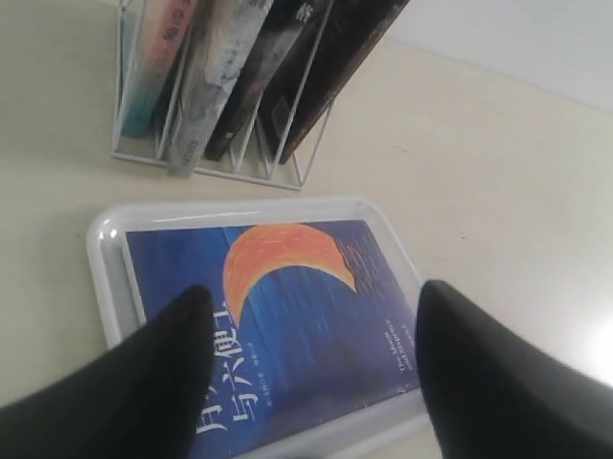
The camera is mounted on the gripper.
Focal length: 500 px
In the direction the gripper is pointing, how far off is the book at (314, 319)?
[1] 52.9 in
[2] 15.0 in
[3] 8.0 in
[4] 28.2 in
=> [3]
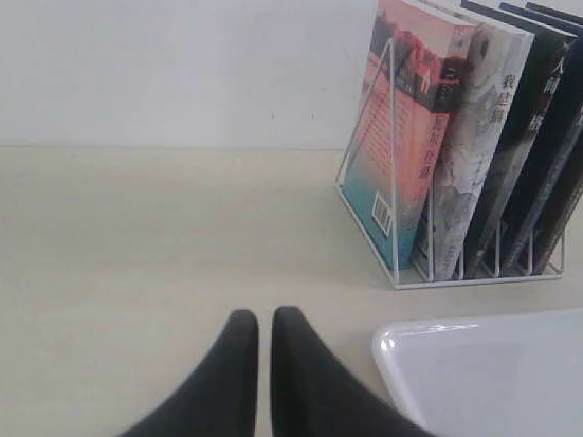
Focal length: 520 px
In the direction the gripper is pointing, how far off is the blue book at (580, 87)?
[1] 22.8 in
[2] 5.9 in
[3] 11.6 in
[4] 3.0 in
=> [3]
